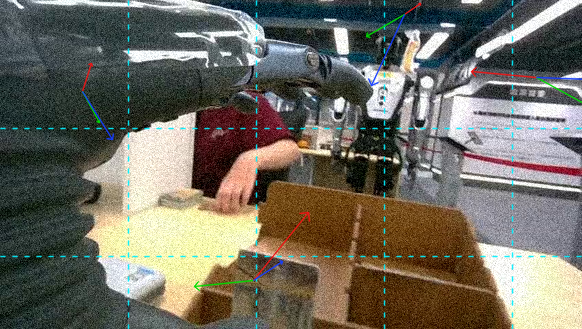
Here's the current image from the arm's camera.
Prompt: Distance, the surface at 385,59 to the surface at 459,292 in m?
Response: approx. 2.46 meters

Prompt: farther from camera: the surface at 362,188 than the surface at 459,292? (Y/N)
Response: Y

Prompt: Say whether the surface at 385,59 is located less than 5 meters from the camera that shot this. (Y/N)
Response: Y

